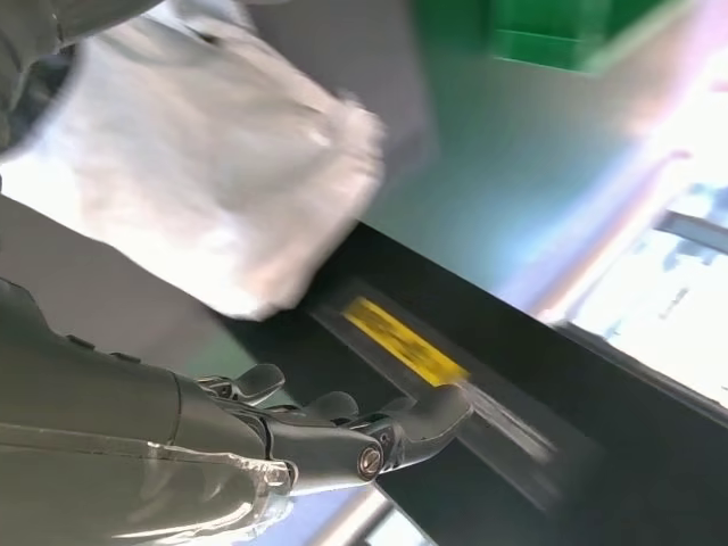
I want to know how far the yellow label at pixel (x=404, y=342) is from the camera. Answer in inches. 12.8 inches
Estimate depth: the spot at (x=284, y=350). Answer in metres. 0.349 metres
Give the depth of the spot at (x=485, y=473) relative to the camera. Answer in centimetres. 26.2 centimetres
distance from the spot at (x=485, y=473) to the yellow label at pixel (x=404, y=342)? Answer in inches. 3.8 inches
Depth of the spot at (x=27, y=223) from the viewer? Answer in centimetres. 28.4 centimetres
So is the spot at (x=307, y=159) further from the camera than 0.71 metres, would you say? No
